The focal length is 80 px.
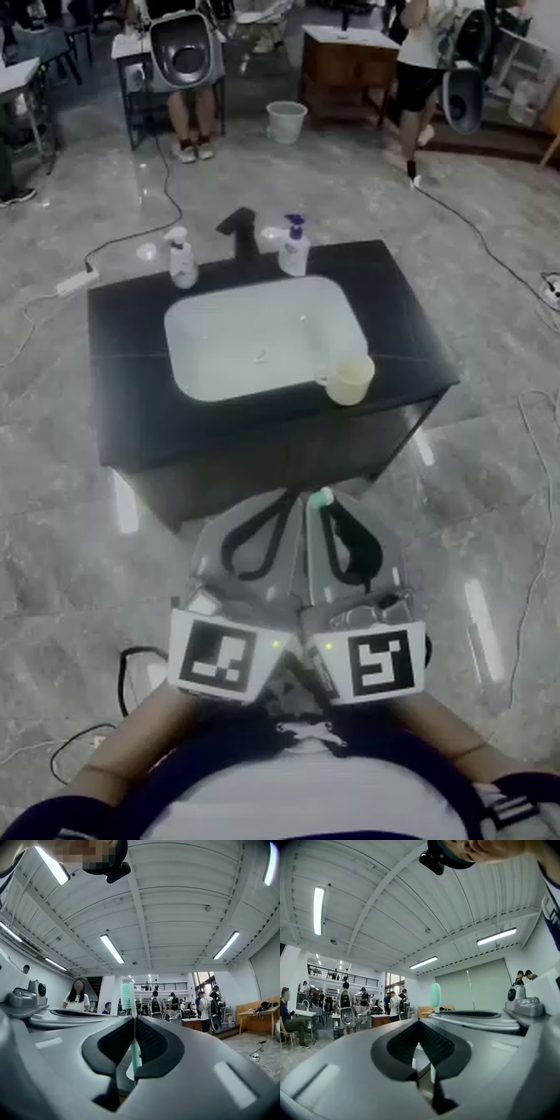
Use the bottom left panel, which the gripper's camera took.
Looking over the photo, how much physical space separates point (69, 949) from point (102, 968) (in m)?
1.789

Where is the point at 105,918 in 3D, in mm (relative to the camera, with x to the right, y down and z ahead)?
(-759, -1358, 1469)

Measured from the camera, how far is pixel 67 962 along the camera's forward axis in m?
3.095

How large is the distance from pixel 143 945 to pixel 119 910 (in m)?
1.210

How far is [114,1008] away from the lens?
11.515 ft

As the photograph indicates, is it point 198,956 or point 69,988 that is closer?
point 198,956

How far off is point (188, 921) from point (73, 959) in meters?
4.356

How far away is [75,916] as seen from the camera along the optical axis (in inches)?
49.97

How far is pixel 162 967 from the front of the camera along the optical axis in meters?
3.502

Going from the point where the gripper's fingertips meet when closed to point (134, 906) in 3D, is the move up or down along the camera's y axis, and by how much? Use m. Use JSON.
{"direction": "up", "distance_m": 1.453}

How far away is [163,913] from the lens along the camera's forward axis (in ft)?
4.476

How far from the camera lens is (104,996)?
147.33 inches

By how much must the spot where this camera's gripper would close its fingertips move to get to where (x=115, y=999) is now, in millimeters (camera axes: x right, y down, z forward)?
(-1100, 847, 3539)

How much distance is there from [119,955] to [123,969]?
1.555 m

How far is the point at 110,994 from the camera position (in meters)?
3.720

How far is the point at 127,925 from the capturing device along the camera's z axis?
1.685 meters

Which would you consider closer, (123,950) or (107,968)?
(123,950)

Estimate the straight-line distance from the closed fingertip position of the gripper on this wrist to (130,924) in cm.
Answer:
203.6

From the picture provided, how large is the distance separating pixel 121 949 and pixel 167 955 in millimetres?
1578

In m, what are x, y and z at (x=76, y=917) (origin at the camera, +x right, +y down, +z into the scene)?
(-1.450, -1.441, 1.310)

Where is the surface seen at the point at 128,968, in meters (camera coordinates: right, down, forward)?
(-0.546, -0.548, 3.779)

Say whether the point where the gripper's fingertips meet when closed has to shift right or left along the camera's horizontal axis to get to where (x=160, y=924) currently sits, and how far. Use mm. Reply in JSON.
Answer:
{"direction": "right", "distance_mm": 487}

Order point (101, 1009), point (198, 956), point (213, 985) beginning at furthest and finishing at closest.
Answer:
1. point (213, 985)
2. point (101, 1009)
3. point (198, 956)

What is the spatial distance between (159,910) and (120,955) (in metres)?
1.587

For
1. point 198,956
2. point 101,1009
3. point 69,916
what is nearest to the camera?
point 69,916

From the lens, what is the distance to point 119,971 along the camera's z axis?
3865 mm

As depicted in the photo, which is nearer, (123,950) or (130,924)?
(130,924)
